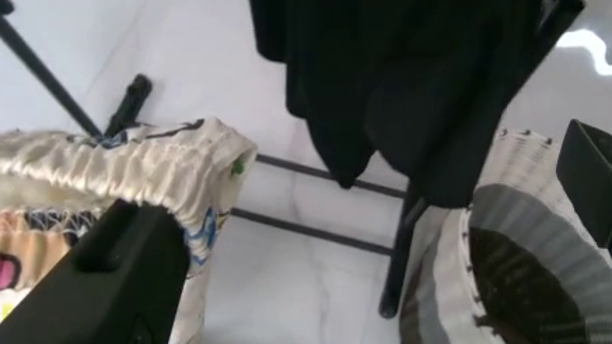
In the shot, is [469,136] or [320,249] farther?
[320,249]

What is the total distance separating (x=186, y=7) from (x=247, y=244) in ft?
2.25

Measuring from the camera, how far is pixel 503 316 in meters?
0.93

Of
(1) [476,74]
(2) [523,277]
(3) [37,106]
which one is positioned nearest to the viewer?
(1) [476,74]

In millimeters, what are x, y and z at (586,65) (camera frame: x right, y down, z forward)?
(834, -318, 1238)

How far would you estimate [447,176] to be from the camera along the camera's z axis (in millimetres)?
366

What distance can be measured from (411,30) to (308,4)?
0.484ft

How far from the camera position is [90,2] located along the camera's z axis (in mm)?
1264

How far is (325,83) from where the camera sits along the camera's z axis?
1.594ft

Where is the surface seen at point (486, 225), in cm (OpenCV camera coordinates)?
(36.6, 10.9, 88.3)

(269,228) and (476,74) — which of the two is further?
(269,228)

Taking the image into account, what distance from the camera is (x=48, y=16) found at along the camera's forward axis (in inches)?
48.82

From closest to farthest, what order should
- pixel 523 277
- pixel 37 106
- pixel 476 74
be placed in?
pixel 476 74
pixel 523 277
pixel 37 106

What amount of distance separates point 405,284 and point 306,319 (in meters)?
0.23

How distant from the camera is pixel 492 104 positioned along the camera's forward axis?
0.977 ft

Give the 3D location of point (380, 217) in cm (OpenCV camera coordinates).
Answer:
(17.8, 10.5, 106.0)

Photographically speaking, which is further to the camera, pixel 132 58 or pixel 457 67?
pixel 132 58

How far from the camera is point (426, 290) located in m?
0.75

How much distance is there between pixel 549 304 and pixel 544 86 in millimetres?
657

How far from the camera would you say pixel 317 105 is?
0.54 m

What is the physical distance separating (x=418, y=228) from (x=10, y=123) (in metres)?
0.98

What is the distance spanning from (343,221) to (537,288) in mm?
435

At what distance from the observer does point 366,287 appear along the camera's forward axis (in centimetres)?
100.1
